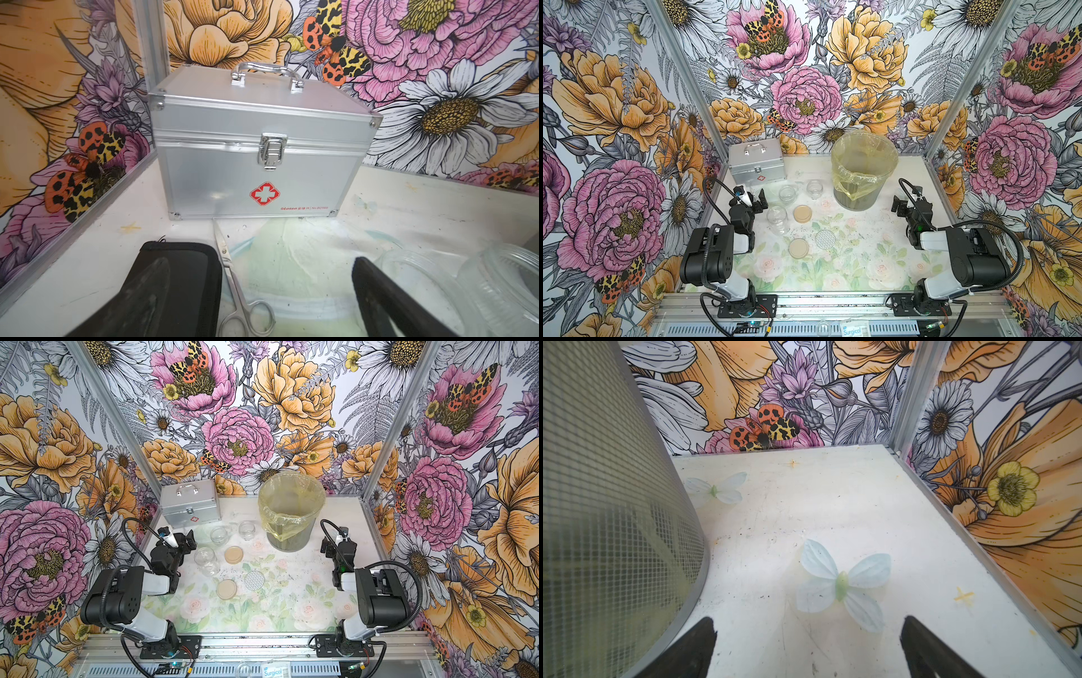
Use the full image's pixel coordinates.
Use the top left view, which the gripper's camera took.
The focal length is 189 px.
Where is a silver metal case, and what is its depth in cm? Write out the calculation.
Pixel: (259, 151)
Edges: (155, 142), (373, 137)
Size in pixels = √((373 - 155)² + (142 - 137)²) = 218 px
True size ≈ 24.0 cm
Depth = focal length × true size / size in pixels = 189 × 24.0 / 218 = 20.8 cm
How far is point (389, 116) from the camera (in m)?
0.421
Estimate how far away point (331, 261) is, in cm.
23.6
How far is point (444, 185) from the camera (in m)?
0.424
